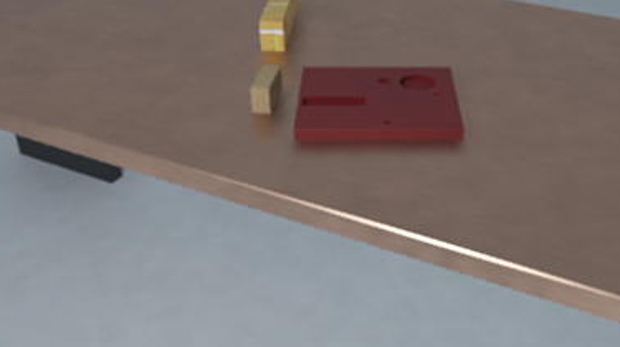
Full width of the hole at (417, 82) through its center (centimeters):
4.7
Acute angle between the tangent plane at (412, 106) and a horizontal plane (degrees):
0
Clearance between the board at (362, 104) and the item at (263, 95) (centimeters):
2.5
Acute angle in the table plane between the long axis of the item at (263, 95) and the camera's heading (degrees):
12
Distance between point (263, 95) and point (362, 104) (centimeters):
12.3
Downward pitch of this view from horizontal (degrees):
33
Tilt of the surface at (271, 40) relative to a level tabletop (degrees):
90
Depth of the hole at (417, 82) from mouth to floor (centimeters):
0.8
